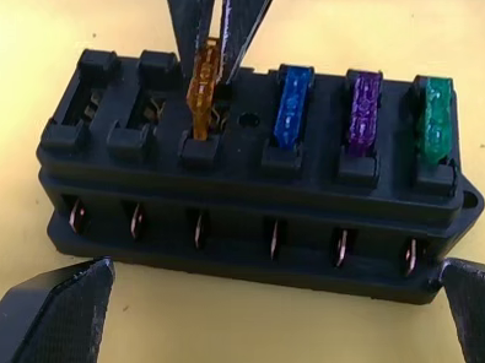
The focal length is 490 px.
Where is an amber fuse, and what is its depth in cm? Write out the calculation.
Position in the image: (204, 90)
Edge pixels: (194, 139), (210, 35)
Size in pixels = √((210 - 194)² + (139 - 35)²) = 105 px
True size ≈ 2.3 cm
Distance from the camera = focal length × true size / size in pixels = 490 × 2.3 / 105 = 10.7 cm
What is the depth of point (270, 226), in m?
0.112
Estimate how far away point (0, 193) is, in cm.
13.8
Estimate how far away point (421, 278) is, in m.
0.111
